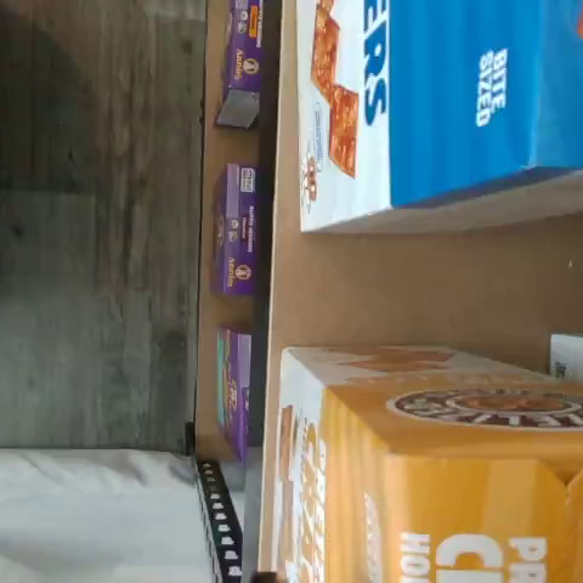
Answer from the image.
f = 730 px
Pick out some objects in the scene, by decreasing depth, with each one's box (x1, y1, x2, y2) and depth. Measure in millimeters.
purple box: [217, 327, 251, 460], 796 mm
purple box: [214, 164, 256, 295], 762 mm
purple box: [216, 0, 262, 129], 761 mm

